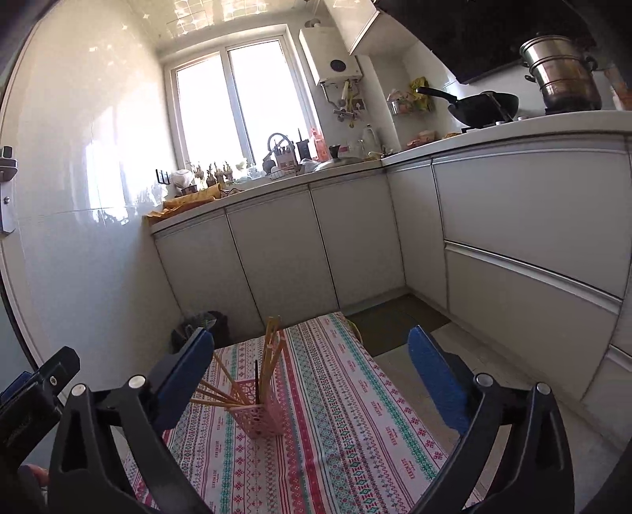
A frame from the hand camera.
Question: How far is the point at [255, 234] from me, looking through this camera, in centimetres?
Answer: The camera is 109.5 cm from the point at [255, 234].

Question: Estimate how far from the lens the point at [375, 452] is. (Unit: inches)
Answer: About 11.1 in from the camera.

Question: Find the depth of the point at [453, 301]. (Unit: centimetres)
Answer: I'd estimate 88.2 cm.

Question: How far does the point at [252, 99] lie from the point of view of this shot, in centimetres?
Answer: 152.5 cm or so.

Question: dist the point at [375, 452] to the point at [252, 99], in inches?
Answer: Just about 80.8 in.

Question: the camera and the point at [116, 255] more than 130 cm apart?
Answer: no

